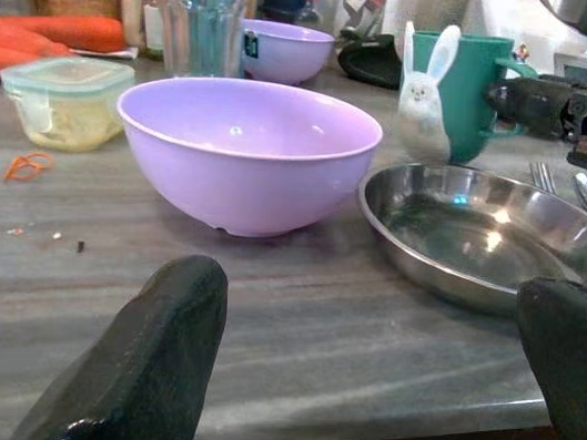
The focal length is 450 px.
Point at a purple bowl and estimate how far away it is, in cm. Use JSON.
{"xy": [256, 159], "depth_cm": 19.6}
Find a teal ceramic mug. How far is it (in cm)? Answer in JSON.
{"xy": [446, 120], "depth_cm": 32.9}
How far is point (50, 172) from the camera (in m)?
0.287
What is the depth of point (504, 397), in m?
0.192
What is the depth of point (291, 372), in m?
0.183
